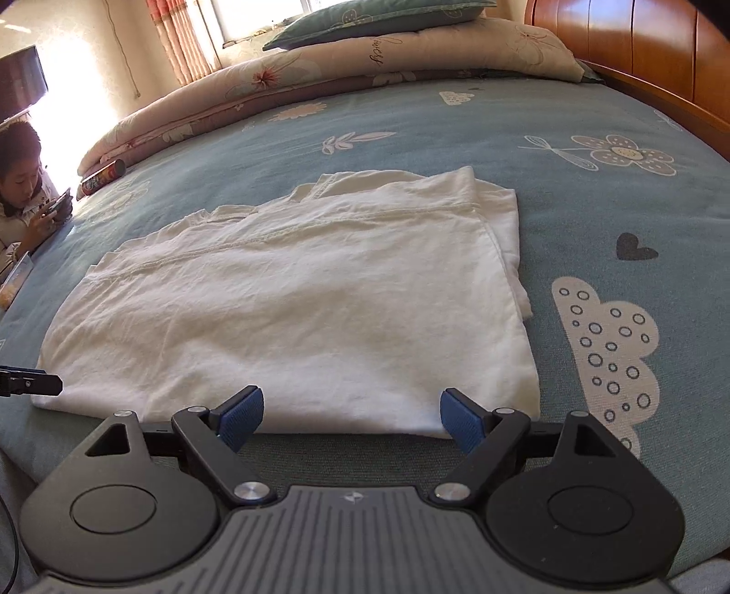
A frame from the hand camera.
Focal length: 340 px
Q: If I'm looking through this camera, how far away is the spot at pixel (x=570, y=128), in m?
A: 0.382 m from the camera.
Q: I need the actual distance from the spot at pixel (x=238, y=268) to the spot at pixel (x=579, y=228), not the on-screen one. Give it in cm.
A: That's roughly 27.9 cm.
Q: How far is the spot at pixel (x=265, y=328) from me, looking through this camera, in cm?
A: Its depth is about 20.8 cm.
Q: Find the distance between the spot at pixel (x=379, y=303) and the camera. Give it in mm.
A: Roughly 200 mm.
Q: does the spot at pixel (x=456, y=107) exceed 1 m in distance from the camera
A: No.
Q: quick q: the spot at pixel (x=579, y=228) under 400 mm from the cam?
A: Yes.
